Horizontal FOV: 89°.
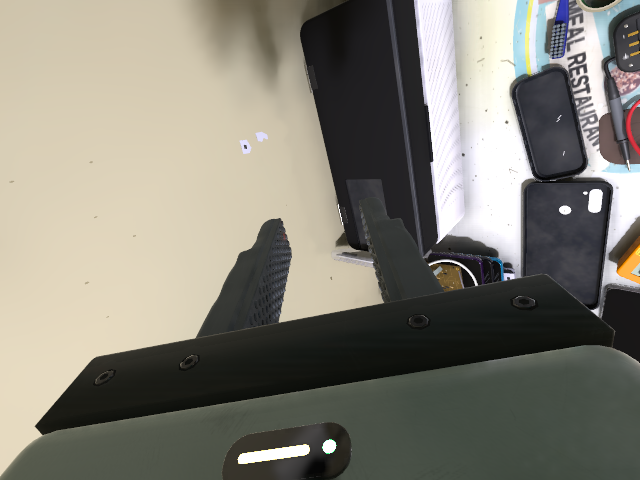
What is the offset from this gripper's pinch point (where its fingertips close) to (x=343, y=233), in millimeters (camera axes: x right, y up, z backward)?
(32, 3, -297)

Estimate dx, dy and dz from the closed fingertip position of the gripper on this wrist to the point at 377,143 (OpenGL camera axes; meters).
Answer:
(0.060, 0.098, -0.167)

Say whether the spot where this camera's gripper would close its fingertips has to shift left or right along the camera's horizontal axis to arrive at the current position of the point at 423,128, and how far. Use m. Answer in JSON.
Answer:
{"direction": "right", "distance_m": 0.107}

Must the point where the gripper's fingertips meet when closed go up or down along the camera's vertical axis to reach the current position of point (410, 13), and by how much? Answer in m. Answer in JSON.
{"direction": "up", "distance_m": 0.203}

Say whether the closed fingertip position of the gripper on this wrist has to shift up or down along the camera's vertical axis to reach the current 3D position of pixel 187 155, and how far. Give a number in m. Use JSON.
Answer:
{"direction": "up", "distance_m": 0.072}

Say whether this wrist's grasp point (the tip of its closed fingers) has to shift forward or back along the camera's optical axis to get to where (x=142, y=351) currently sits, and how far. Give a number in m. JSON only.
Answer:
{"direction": "back", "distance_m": 0.105}

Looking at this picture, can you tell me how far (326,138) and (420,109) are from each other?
4.47 inches

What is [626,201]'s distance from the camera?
1.108 ft

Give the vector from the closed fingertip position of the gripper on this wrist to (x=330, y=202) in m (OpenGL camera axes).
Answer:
(0.012, 0.045, -0.268)

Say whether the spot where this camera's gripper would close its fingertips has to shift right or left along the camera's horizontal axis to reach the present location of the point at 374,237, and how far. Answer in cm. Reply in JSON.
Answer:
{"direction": "right", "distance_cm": 2.0}

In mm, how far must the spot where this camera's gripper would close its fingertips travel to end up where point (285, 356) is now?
123

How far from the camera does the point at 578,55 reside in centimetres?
31.1

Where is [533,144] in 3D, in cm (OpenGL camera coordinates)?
(24.0, 10.7, -36.7)

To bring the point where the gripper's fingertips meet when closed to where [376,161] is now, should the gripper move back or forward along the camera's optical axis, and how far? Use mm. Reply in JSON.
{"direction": "forward", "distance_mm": 179}

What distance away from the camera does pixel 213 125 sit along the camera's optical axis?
0.318m

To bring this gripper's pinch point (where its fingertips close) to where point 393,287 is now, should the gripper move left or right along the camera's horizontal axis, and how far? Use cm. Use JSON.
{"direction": "right", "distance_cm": 2.0}

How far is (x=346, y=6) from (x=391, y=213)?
21.2cm

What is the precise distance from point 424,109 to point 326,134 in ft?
0.375

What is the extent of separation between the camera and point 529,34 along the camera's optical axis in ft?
1.075

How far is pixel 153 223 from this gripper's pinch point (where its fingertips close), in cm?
18.2
